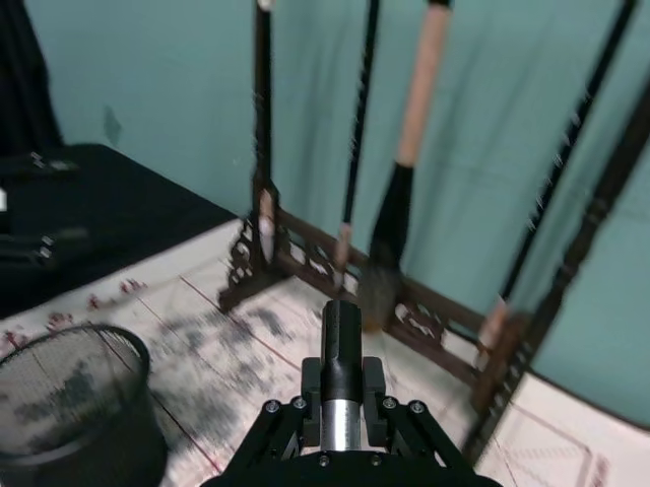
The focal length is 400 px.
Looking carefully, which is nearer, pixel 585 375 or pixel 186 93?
pixel 585 375

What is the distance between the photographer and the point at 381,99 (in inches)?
13.88

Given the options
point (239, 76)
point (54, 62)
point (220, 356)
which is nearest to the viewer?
point (220, 356)

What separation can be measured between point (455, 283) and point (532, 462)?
163mm

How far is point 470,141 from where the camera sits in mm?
327

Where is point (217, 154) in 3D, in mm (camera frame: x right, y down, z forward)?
(-141, -120, 539)

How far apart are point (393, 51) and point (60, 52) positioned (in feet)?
2.077

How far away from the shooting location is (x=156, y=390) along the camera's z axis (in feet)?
0.996

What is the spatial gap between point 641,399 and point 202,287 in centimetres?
39.0

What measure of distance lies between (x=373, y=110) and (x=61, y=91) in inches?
26.14

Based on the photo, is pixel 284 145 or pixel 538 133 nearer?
pixel 538 133

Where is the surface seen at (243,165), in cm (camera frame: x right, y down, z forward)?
(-10.3, -10.1, 51.8)

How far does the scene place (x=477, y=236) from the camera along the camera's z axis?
358 mm

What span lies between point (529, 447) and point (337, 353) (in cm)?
21.0

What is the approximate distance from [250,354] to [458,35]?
0.299 metres

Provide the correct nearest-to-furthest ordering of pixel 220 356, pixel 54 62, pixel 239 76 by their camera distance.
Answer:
pixel 220 356 < pixel 239 76 < pixel 54 62

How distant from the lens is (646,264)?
0.923 feet

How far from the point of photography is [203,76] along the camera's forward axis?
0.491 metres

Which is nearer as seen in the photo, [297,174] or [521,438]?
[521,438]

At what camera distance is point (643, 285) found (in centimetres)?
28.9

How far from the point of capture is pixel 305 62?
396 millimetres

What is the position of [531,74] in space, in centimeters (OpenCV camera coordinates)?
(14.6, -11.8, 27.7)

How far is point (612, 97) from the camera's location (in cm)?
24.4
